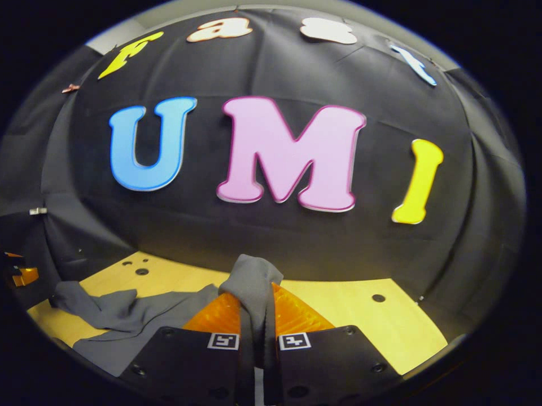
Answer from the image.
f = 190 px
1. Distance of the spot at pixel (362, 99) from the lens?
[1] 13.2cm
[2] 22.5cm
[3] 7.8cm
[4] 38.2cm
[4] 38.2cm
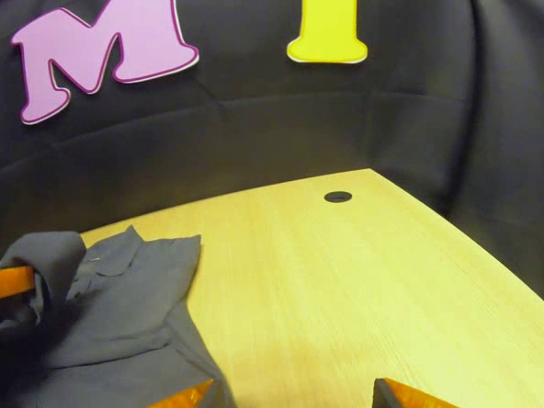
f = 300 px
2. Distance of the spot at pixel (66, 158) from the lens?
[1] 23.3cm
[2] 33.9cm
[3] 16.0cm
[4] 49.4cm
[4] 49.4cm
